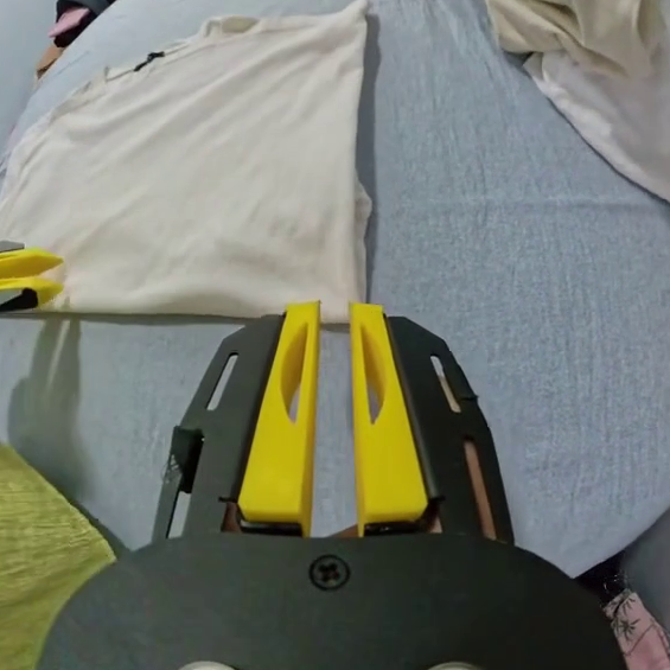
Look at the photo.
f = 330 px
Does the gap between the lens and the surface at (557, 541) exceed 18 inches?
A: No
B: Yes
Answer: A
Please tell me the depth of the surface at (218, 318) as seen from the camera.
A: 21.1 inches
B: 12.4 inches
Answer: B
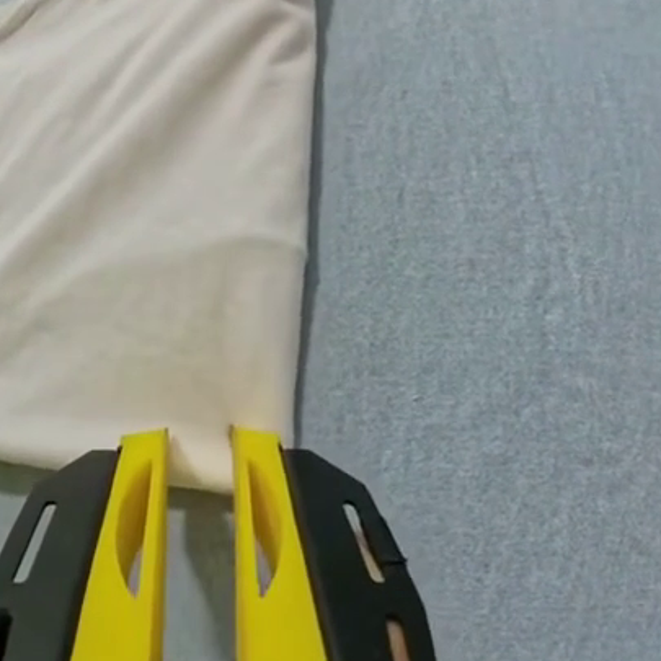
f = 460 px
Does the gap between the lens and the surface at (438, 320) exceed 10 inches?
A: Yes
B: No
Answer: B
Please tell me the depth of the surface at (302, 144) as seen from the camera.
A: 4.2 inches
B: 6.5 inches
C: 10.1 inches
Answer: C
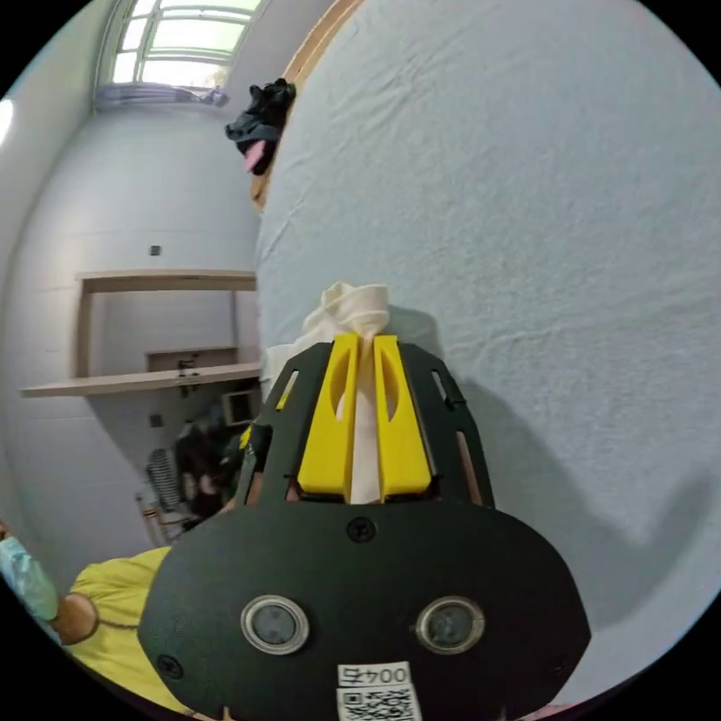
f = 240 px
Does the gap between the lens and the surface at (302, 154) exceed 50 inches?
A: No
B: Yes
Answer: A
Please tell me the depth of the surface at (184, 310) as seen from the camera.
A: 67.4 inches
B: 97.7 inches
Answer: B
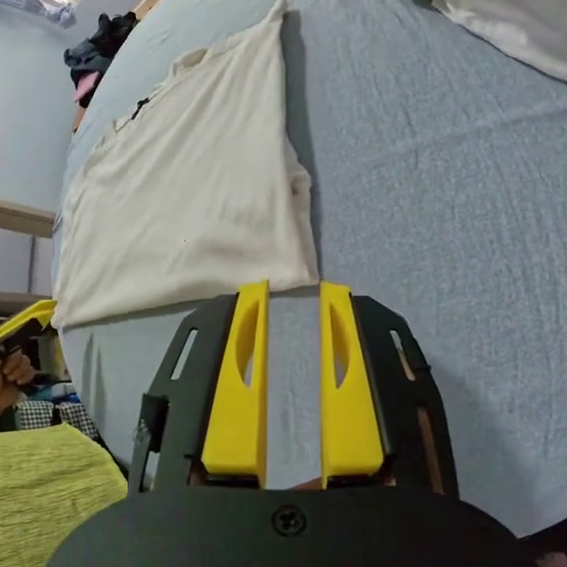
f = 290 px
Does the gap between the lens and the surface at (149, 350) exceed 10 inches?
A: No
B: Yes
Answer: B
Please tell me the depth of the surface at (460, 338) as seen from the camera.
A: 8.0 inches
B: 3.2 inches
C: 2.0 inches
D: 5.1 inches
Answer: A
